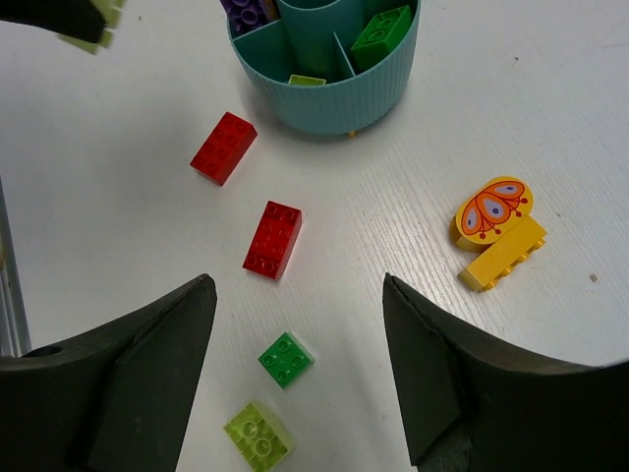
<question>A pointer held at the small green brick seen at <385, 31> should indicate the green plastic toy brick seen at <258, 435>. Which way in the image does it aim horizontally, right or left?</question>
<answer>left</answer>
<question>Which way could the small green brick seen at <385, 31> slide in the image and risk hitting the green plastic toy brick seen at <258, 435>, right or left?</question>
<answer>left</answer>
<question>Scanning the photo bottom row first and moving up, which gets encountered later, the green plastic toy brick seen at <258, 435> or the small green brick seen at <385, 31>?</question>
<answer>the small green brick</answer>
